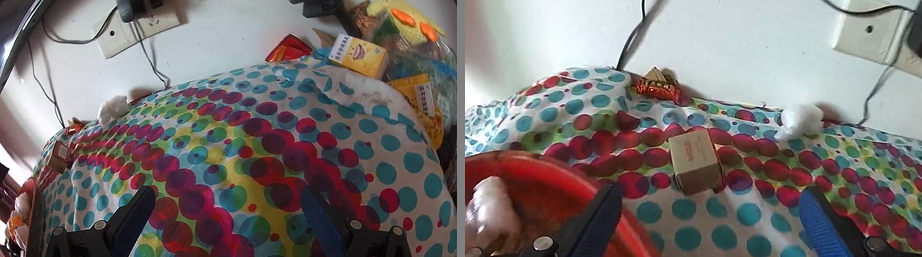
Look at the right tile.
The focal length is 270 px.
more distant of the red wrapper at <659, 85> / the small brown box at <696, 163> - the red wrapper
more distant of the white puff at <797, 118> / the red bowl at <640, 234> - the white puff
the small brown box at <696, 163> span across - 4.2 cm
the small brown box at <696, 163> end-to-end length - 6.3 cm
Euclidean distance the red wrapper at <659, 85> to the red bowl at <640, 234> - 23.8 cm
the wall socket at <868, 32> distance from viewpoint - 30.6 cm
